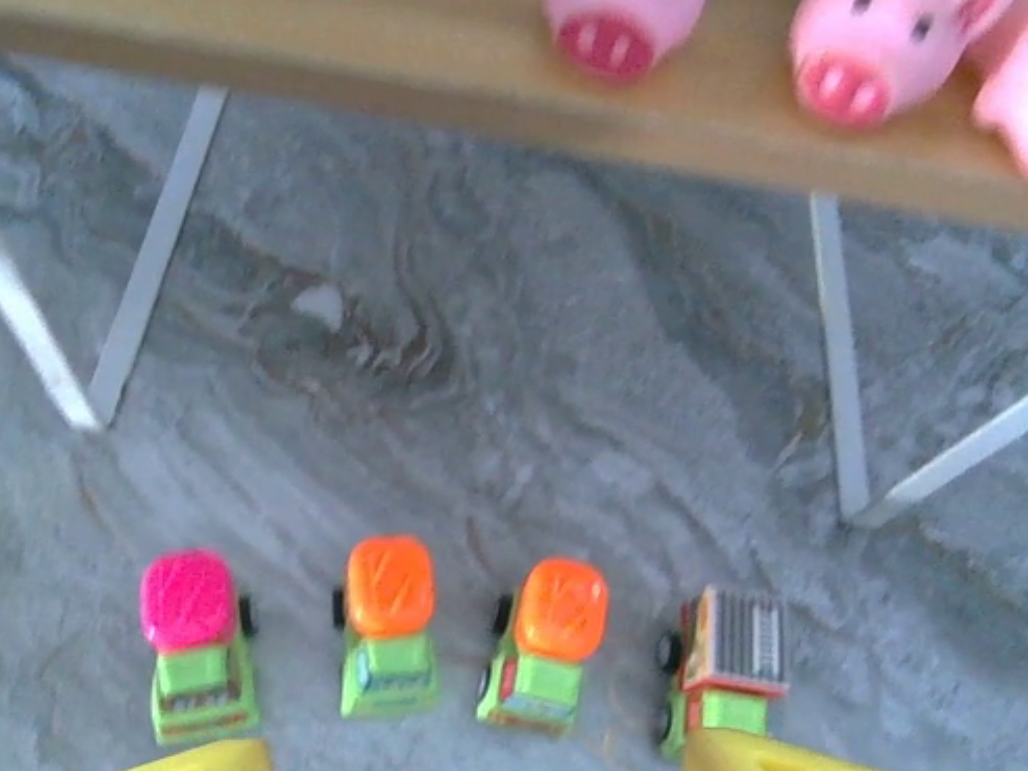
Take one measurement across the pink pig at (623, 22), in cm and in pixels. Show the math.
True span ~ 2.7 cm
Edge pixels: (549, 22), (695, 22)
Apparent span = 695 - 549 = 146 px
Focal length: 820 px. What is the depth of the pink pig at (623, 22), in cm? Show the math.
Depth = focal length * true span / apparent span = 820 * 2.7 / 146 = 15.2 cm
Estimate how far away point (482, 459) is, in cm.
30.0
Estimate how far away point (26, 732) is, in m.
0.243
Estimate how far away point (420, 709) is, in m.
0.259
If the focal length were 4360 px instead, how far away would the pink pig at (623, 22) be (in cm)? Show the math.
Depth = focal length * true span / apparent span = 4360 * 2.7 / 146 = 80.6 cm
